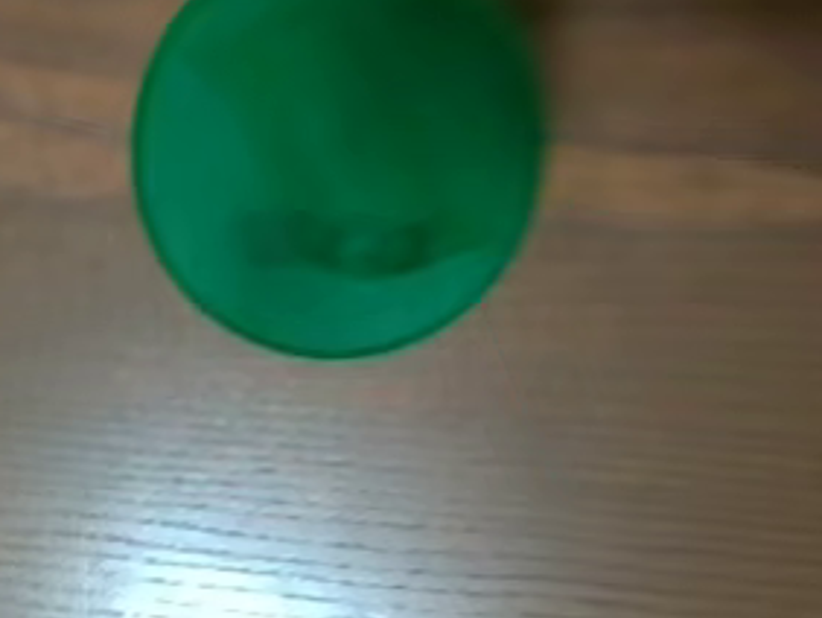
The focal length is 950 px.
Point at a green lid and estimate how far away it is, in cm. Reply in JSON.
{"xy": [336, 129], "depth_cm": 14.5}
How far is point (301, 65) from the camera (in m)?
0.144
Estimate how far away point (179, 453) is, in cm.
24.9
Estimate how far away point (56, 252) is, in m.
0.244
